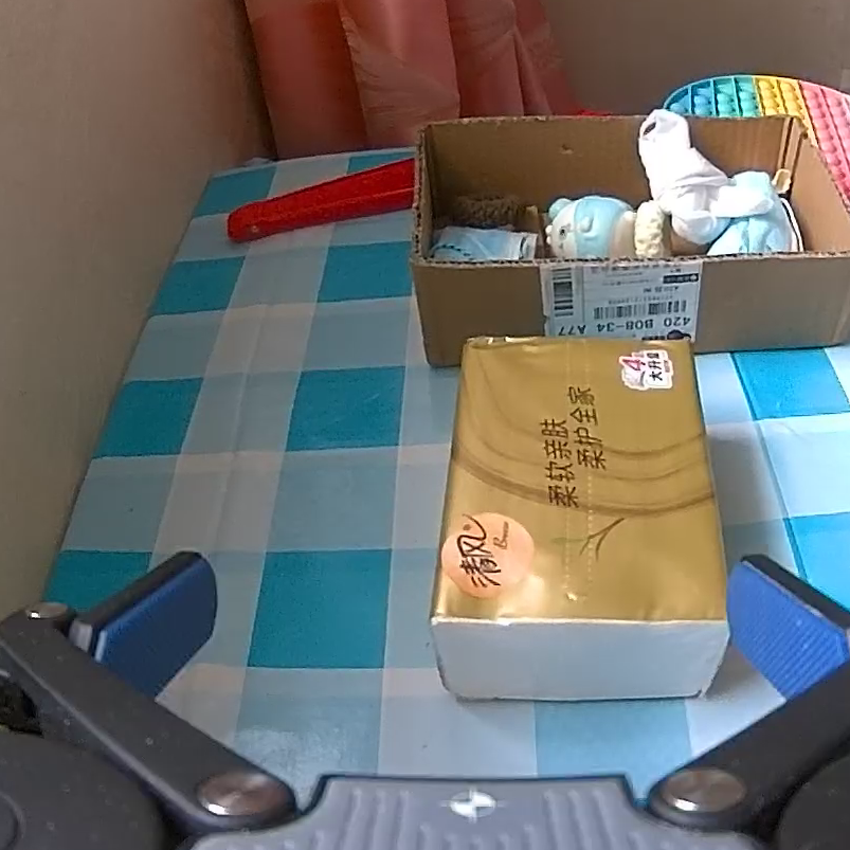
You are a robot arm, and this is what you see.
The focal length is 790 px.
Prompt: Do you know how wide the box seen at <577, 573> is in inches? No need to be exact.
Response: 4 inches.

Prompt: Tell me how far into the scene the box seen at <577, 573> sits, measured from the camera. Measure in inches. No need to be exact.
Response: 9 inches.

